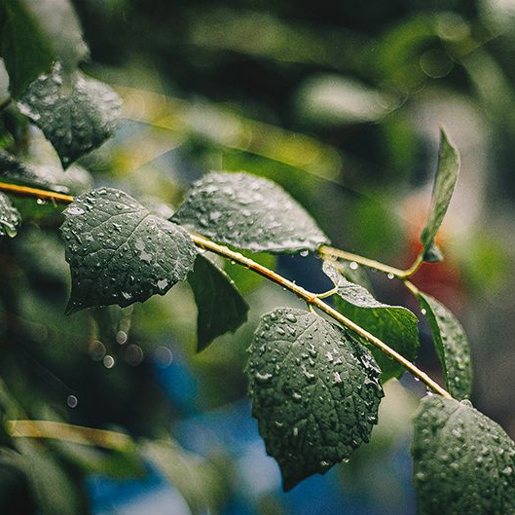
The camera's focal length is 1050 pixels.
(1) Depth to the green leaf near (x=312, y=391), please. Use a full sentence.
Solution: The green leaf near (x=312, y=391) lies at roughly 13.8 in from the camera.
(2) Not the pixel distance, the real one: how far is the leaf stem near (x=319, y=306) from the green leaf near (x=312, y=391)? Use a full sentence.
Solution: A straight line from the leaf stem near (x=319, y=306) to the green leaf near (x=312, y=391) would be 1.9 in long.
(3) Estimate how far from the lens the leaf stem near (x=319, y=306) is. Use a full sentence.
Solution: In this image, the depth of the leaf stem near (x=319, y=306) is roughly 15.3 in.
